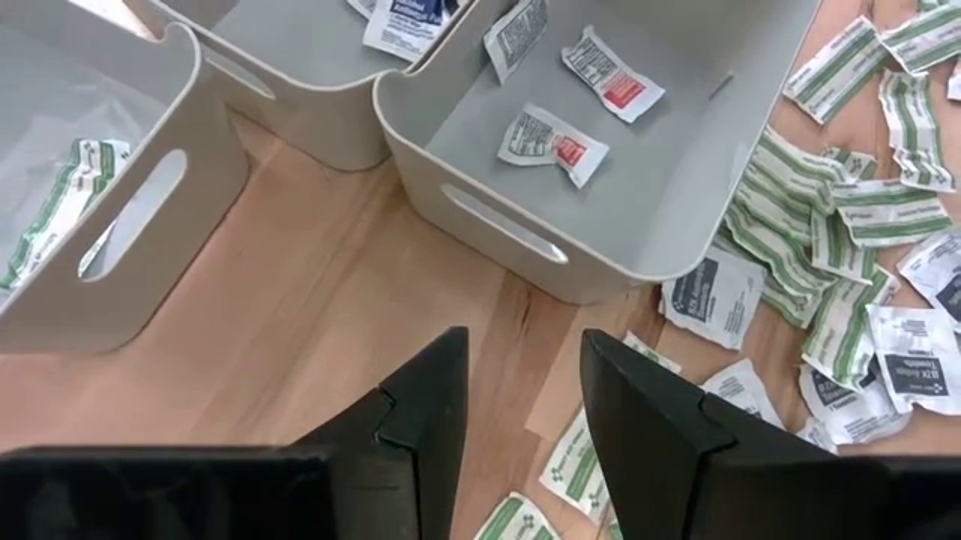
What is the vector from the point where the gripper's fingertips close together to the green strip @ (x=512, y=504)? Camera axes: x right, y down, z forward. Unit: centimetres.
(0.3, 8.5, 10.8)
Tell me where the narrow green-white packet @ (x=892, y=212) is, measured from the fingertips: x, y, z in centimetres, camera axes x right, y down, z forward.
(22.9, -5.5, 17.2)
